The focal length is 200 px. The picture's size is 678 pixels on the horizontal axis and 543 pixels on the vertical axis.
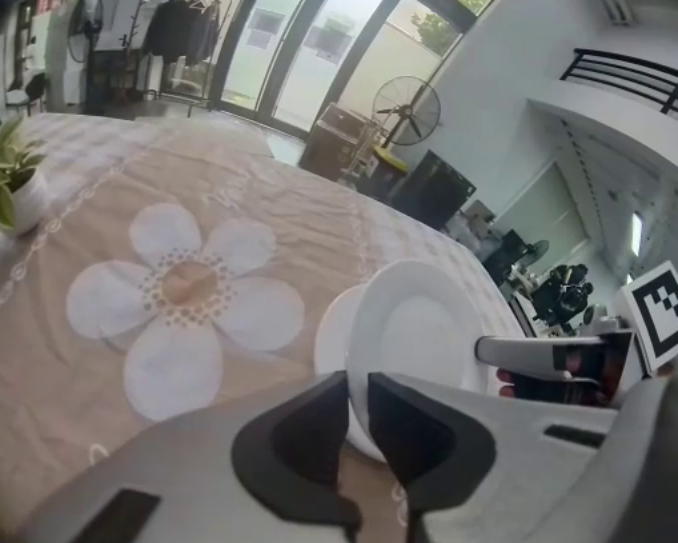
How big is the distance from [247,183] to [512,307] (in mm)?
2129

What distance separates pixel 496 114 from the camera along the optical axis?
1.777m

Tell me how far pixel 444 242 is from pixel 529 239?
191.22 inches

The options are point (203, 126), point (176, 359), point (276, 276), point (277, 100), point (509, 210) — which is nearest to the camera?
point (176, 359)

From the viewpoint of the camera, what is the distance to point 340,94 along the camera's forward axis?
82.59 inches

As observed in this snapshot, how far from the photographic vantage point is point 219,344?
11.4cm

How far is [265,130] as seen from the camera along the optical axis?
234.9cm

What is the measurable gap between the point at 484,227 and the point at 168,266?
3684 millimetres

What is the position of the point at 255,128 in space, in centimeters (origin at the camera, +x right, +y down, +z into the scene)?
(-114.1, -189.3, 223.5)

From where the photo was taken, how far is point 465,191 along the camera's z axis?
6.470ft

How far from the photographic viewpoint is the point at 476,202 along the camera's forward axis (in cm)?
278.6

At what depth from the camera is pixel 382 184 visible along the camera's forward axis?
215.2 centimetres

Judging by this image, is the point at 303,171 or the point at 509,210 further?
the point at 509,210

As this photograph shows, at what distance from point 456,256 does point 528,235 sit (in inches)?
186.26

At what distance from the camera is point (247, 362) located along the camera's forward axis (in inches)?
4.52

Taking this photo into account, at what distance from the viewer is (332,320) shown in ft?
0.486

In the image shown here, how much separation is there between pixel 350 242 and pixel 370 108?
2.954 m

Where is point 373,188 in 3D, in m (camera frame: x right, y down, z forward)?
(0.396, -0.967, 2.197)

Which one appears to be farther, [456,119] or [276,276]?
[456,119]

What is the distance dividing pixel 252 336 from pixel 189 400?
0.181 feet

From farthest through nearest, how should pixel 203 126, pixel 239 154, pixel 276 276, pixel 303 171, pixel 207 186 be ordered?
pixel 203 126 > pixel 303 171 > pixel 239 154 > pixel 207 186 > pixel 276 276

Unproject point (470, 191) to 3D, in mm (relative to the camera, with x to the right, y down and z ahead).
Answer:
(1533, -947, 1959)

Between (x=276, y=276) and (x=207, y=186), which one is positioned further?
(x=207, y=186)
